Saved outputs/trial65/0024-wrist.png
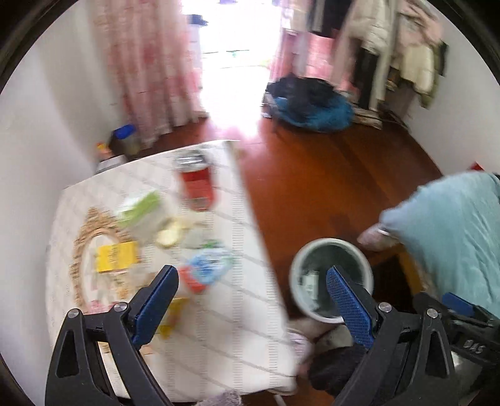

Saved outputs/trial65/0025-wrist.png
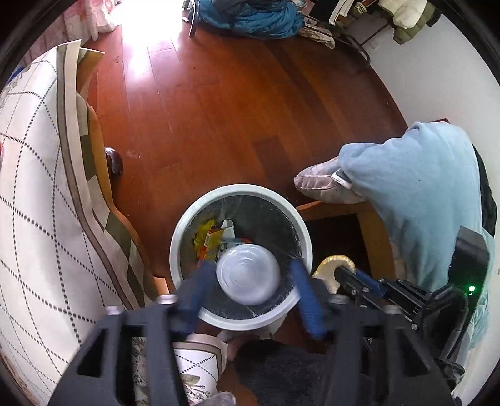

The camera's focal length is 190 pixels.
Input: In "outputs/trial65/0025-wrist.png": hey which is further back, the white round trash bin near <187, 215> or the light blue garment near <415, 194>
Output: That's the white round trash bin.
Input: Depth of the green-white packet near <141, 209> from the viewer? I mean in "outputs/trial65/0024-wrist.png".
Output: The depth is 0.294m.
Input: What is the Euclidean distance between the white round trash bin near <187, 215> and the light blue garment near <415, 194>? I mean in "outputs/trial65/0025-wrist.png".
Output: It comes to 0.318m.
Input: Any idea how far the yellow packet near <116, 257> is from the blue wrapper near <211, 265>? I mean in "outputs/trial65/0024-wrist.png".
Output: Close to 0.205m.
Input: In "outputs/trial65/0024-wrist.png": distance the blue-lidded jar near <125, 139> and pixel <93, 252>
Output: Best guess: 0.970m.
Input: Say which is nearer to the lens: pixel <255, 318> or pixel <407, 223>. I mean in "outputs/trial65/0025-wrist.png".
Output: pixel <407, 223>
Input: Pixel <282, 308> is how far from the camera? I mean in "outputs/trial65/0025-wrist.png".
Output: About 0.316m.
